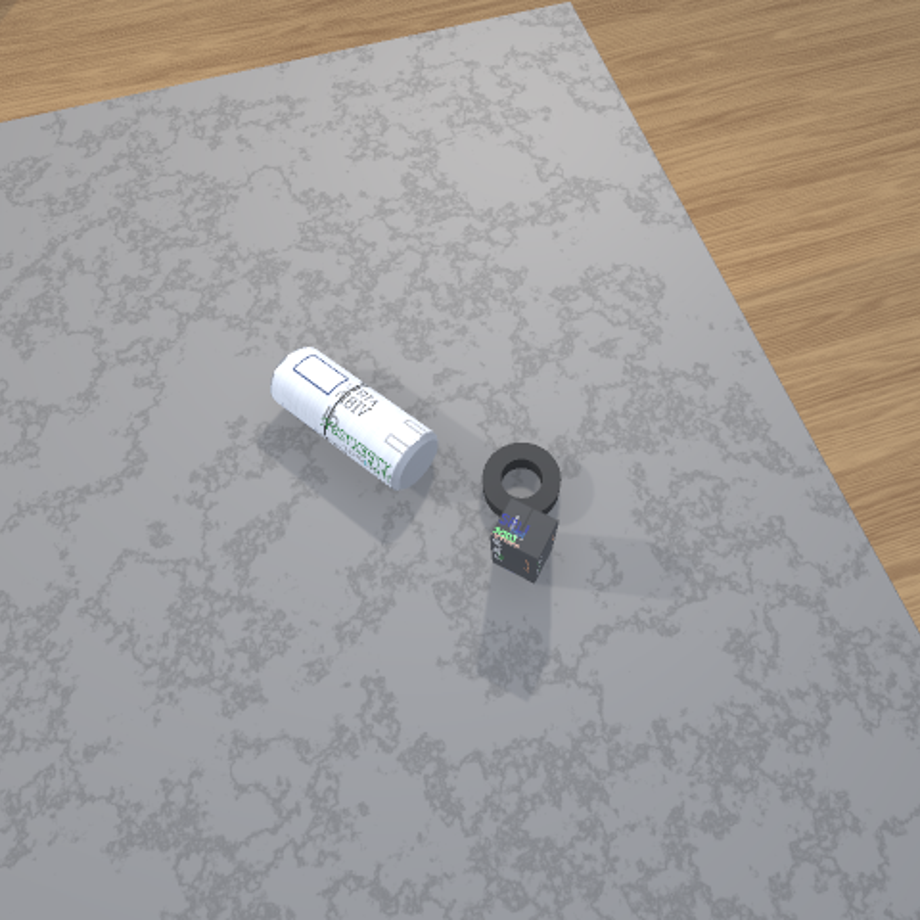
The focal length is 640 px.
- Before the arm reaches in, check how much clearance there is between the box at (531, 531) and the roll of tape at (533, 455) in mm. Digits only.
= 5
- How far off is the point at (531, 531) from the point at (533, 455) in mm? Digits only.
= 94
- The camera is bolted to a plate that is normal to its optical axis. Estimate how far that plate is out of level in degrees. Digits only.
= 23
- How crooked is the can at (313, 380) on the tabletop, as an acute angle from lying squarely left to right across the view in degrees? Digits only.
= 39
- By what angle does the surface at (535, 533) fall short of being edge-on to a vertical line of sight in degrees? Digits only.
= 89
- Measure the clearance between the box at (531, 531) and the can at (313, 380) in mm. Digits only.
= 81
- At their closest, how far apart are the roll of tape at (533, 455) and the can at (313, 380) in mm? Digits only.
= 40
